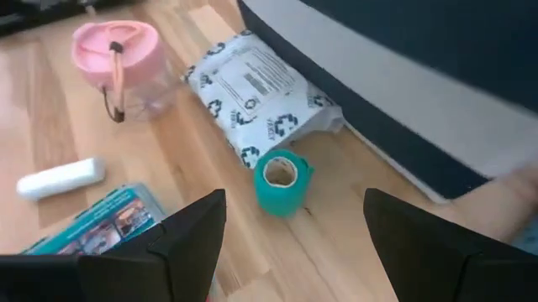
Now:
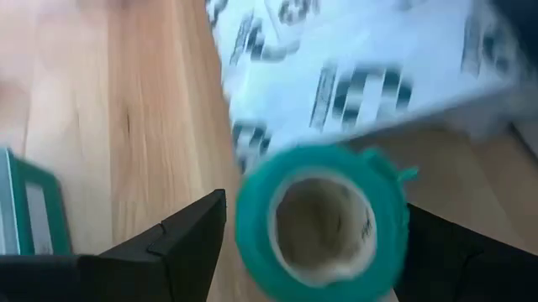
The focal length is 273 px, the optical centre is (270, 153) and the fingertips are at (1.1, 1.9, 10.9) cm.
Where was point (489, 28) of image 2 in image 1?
[314, 93]
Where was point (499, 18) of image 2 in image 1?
[317, 89]
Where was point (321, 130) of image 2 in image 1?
[274, 139]
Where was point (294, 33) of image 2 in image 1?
[253, 111]
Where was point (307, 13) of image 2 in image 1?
[256, 104]
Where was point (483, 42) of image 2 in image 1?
[313, 98]
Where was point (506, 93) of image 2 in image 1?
[324, 111]
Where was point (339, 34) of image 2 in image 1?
[269, 108]
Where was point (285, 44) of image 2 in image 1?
[251, 116]
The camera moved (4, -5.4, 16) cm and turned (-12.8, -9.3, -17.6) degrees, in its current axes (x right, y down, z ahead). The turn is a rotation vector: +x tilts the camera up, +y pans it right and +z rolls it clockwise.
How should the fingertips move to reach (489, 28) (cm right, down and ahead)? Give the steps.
Same point in image 1: (314, 93)
Lens distortion: small
Without the rotation = (314, 93) rotated by (12.8, 9.3, 17.6) degrees = (394, 47)
Disparity in x = 394 − 489 = -95 px
Pixels from centre = 394 − 270 = 124 px
Depth = (focal length × move right − pixels from centre × move ahead) / disparity = (273 × 4 − 124 × 16) / (-95) = (1092 − 1984) / (-95) = -892 / (-95) = 9.4 cm
Right of the camera = (x − centre x) × depth / focal length = (489 − 270) × 9.4 / 273 = 7.5 cm
Down from the camera = (y − centre y) × depth / focal length = (28 − 153) × 9.4 / 273 = -4.3 cm
Offset = (right, down, depth) − fingertips = (7.5, -4.3, 9.4) − (1.1, 1.9, 10.9) = (6.4, -6.2, -1.5) cm
Between the fingers? no
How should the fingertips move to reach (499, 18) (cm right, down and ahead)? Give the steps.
Same point in image 1: (317, 89)
Lens distortion: small
Without the rotation = (317, 89) rotated by (12.8, 9.3, 17.6) degrees = (399, 43)
Disparity in x = 399 − 499 = -100 px
Pixels from centre = 399 − 270 = 129 px
Depth = (focal length × move right − pixels from centre × move ahead) / disparity = (273 × 4 − 129 × 16) / (-100) = (1092 − 2064) / (-100) = -972 / (-100) = 9.7 cm
Right of the camera = (x − centre x) × depth / focal length = (499 − 270) × 9.7 / 273 = 8.1 cm
Down from the camera = (y − centre y) × depth / focal length = (18 − 153) × 9.7 / 273 = -4.8 cm
Offset = (right, down, depth) − fingertips = (8.1, -4.8, 9.7) − (1.1, 1.9, 10.9) = (7.0, -6.7, -1.2) cm
Between the fingers? no
